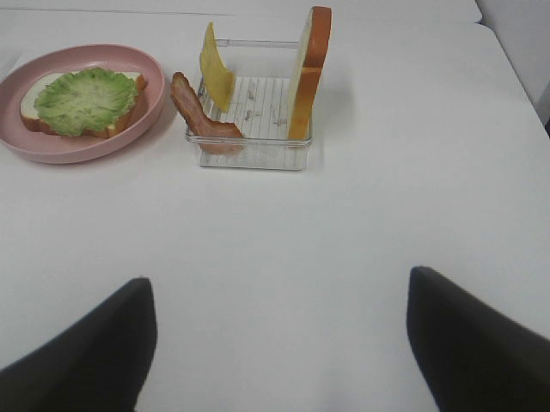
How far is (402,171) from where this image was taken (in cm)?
47.2

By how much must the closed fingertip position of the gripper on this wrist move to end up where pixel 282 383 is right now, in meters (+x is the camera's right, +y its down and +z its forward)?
(0.006, 0.117, 0.211)

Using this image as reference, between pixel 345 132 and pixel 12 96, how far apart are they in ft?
1.348

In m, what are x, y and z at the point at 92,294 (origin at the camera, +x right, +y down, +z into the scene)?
(-0.160, 0.092, 0.380)

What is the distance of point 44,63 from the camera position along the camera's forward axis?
0.568 m

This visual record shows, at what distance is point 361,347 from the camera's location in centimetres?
34.8

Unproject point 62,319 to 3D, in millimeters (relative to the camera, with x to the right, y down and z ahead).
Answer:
(-179, 109, 366)

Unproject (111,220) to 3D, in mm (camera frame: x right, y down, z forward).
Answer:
(-164, 30, 433)

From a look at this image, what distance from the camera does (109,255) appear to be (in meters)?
0.407

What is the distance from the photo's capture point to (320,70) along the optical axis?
1.369 ft

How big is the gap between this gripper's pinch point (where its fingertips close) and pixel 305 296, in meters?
0.265

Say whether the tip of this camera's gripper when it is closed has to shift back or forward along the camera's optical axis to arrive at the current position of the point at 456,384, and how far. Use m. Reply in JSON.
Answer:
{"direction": "back", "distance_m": 0.026}

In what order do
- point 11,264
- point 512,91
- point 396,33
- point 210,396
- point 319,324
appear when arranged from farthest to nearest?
point 396,33
point 512,91
point 11,264
point 319,324
point 210,396

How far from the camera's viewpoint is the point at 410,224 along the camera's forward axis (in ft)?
1.398

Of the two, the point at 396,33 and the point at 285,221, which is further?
the point at 396,33

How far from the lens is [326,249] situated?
40.8 cm

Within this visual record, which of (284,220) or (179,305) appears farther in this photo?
(284,220)

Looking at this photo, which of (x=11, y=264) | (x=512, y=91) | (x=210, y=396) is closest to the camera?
(x=210, y=396)

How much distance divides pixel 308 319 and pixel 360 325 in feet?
0.141

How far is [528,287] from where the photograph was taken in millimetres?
382

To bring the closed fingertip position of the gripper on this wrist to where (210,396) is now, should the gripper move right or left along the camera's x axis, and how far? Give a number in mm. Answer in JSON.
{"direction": "left", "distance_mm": 48}

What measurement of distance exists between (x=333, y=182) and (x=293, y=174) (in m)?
0.044

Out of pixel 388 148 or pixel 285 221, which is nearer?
pixel 285 221

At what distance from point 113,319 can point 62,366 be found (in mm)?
17

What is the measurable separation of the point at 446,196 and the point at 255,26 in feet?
1.323

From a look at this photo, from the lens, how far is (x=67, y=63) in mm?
580

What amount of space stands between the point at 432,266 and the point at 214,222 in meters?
0.211
